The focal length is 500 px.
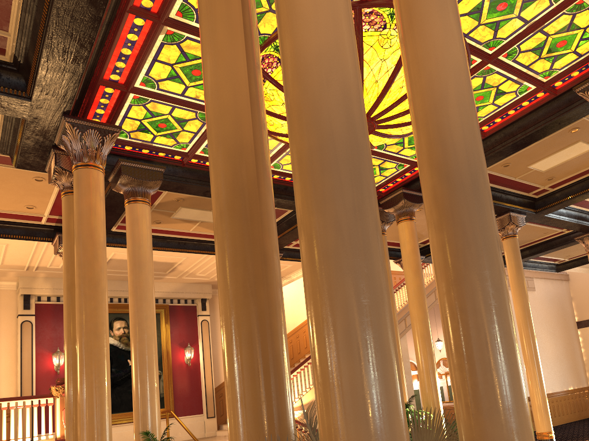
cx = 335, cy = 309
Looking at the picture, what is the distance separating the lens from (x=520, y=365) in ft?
7.92

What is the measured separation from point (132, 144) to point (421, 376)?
6076 millimetres

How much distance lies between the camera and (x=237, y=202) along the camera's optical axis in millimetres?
2667

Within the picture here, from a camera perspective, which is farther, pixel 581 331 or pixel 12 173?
pixel 581 331

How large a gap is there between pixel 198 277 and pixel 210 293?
1087mm

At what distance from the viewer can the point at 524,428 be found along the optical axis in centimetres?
231

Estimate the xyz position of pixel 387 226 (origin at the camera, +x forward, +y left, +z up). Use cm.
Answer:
(1029, -108, 171)

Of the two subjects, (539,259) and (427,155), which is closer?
(427,155)

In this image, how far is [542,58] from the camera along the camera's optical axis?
650cm

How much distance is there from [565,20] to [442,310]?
17.0ft

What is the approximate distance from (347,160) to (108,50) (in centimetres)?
471

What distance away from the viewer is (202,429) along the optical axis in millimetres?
15368

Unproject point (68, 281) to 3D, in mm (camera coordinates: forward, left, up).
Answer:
(6547, 3477, 372)

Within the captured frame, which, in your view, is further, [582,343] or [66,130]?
[582,343]

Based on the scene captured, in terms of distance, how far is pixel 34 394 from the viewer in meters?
12.9

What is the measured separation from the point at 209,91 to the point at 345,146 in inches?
49.8

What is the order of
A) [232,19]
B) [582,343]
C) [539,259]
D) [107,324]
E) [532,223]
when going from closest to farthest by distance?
[232,19] → [107,324] → [532,223] → [539,259] → [582,343]

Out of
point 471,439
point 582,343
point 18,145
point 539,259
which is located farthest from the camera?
point 582,343

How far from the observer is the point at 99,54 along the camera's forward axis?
542 cm

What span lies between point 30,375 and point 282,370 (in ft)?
42.2

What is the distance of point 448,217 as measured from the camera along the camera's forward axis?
250 centimetres

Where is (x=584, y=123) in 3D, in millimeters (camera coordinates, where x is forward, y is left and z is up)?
(8396, -4167, 3133)

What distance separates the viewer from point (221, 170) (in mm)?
2724
